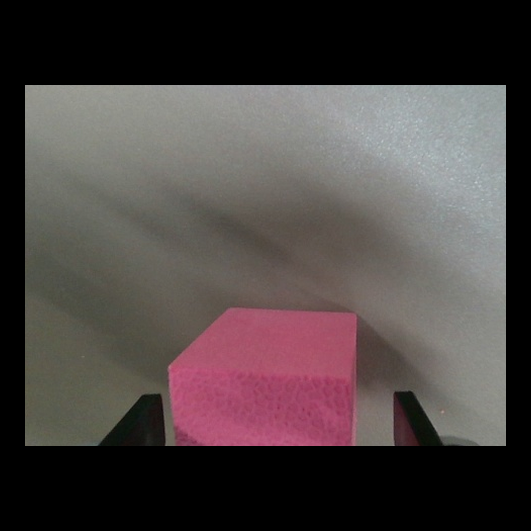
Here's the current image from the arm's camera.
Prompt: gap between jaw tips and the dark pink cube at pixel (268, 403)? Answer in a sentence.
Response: I'd put it at 0.044 metres.

